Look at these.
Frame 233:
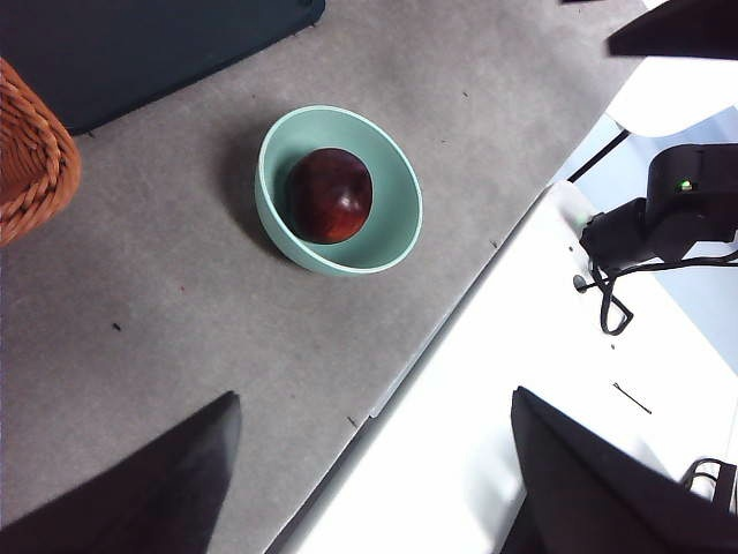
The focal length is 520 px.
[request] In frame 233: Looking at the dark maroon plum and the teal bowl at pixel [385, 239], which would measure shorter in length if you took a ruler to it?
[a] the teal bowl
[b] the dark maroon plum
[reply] b
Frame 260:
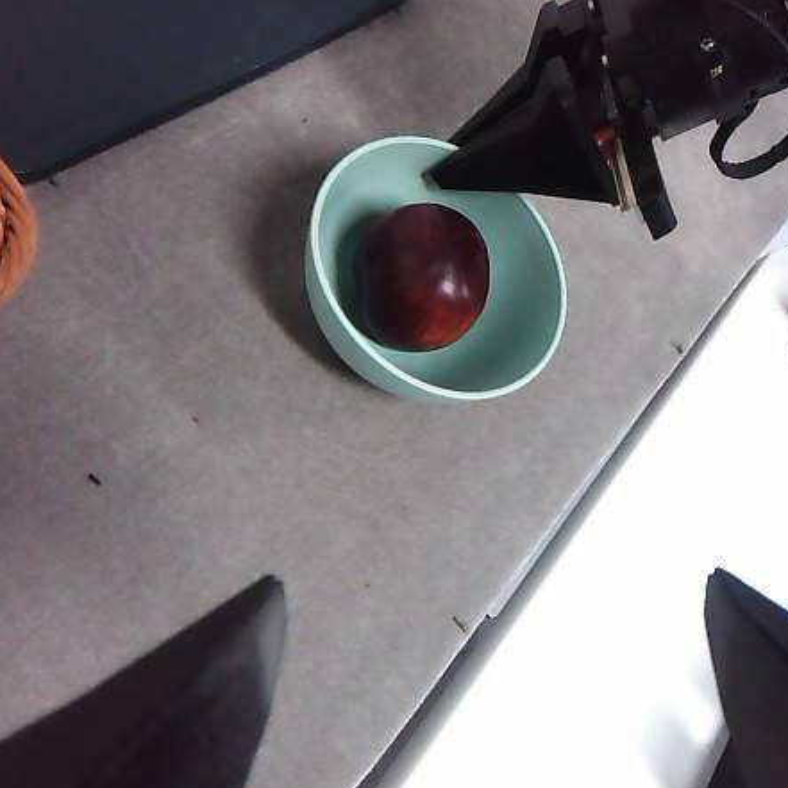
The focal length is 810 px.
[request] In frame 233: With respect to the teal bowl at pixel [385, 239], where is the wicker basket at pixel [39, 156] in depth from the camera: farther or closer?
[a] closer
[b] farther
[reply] a
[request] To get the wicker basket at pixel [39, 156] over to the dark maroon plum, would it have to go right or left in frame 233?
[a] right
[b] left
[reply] a
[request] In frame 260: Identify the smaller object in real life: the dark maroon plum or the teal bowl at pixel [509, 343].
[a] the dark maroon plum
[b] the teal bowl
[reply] a
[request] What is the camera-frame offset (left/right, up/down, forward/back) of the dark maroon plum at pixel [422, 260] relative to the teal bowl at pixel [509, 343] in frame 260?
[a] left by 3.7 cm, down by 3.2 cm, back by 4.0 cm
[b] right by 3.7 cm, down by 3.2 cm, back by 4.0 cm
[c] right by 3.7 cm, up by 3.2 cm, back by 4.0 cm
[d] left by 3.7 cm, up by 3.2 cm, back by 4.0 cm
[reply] d
